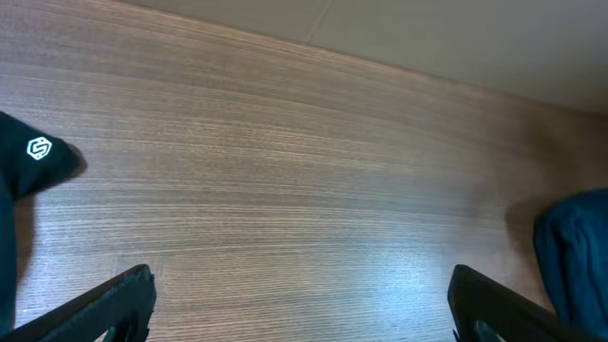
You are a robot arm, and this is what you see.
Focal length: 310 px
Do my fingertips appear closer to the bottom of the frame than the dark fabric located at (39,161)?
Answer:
Yes.
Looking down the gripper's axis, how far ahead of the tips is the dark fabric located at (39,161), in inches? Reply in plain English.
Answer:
The forward distance from the fingertips along the approach axis to the dark fabric located at (39,161) is 6 in.
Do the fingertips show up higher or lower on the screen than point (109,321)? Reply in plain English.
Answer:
The fingertips are higher in the picture.
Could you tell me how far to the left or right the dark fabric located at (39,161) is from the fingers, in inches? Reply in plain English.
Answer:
The lateral offset of the dark fabric located at (39,161) from the gripper fingertips is 9 in left.
